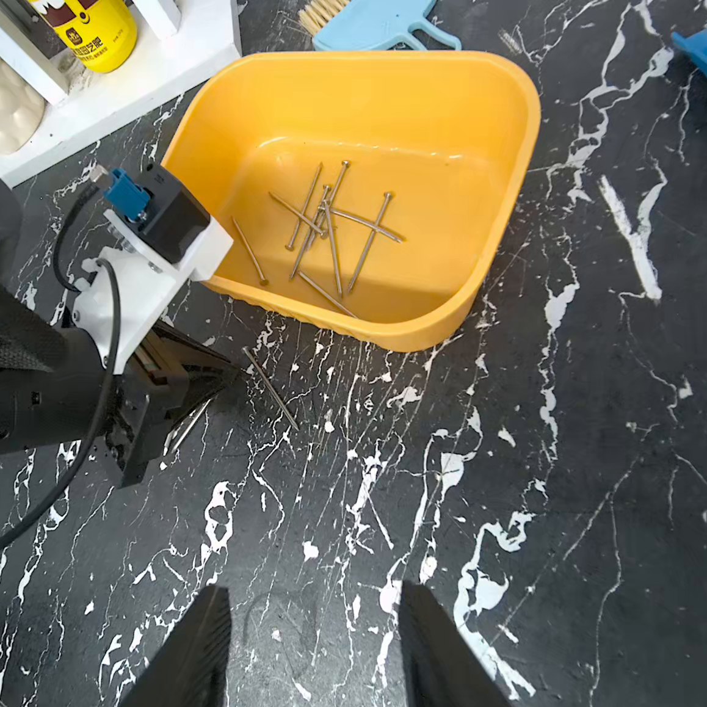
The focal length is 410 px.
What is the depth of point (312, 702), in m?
0.237
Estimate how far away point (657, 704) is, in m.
0.186
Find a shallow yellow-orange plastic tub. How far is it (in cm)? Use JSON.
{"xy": [431, 118], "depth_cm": 27.5}
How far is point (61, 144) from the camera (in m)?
0.466
